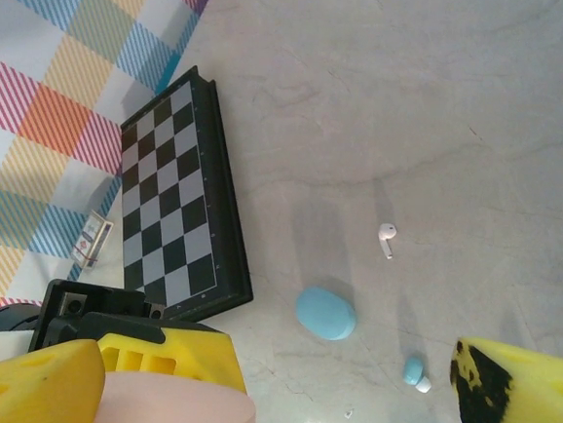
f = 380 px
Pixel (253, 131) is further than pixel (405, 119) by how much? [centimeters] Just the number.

11.8

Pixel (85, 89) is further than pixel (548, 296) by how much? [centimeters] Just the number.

33.5

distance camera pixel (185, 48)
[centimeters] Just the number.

67.7

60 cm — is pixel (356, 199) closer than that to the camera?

Yes

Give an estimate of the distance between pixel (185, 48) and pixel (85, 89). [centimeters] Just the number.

18.6

